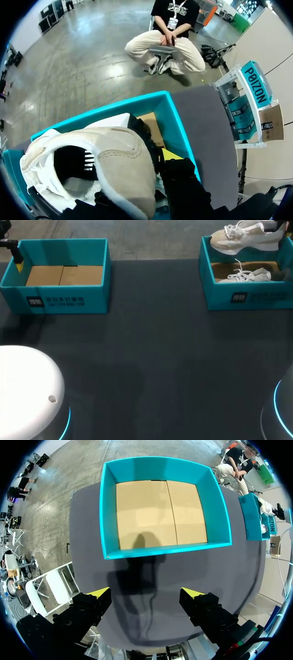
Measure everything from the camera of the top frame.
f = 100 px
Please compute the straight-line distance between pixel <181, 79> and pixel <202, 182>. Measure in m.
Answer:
around 1.294 m
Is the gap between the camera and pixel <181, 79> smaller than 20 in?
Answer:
nope
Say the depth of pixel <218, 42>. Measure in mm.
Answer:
around 1946 mm
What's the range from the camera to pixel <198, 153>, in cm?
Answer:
around 30.6 cm
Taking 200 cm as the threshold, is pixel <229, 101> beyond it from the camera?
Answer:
nope
